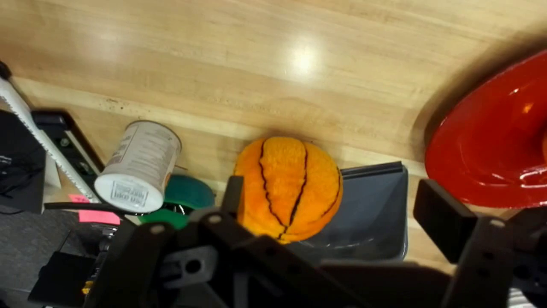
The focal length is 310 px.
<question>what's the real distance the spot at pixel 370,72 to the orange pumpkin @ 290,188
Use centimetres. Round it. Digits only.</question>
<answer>14</answer>
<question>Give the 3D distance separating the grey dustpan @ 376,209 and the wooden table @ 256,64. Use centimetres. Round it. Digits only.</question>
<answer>30</answer>
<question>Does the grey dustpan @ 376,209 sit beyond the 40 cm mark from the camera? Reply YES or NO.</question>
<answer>YES</answer>
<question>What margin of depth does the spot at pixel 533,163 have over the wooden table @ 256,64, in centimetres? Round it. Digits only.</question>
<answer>5</answer>
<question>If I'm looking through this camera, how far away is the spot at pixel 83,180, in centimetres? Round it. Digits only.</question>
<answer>47</answer>
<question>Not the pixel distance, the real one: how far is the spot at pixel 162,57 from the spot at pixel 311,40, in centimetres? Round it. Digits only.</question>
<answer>15</answer>
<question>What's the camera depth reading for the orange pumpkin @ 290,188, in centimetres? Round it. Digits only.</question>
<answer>34</answer>
